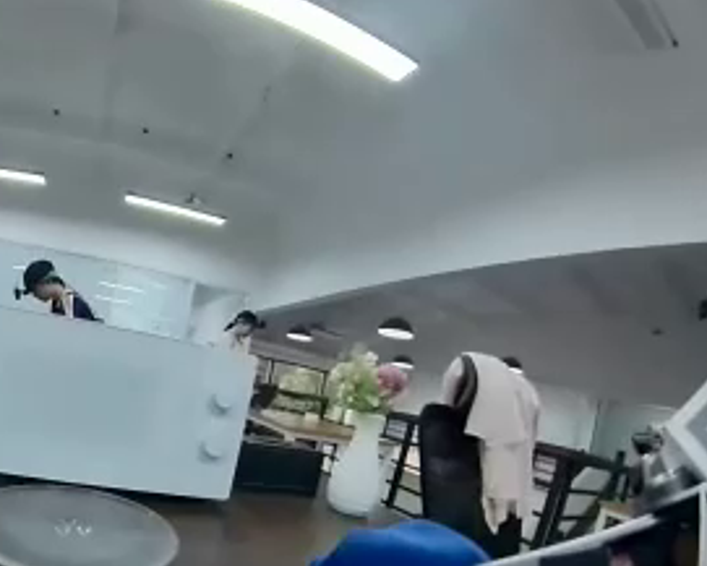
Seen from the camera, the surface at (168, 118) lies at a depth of 4.18m.
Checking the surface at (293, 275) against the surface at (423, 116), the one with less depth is the surface at (423, 116).
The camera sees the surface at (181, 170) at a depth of 5.16m.
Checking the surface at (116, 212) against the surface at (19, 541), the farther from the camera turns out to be the surface at (116, 212).
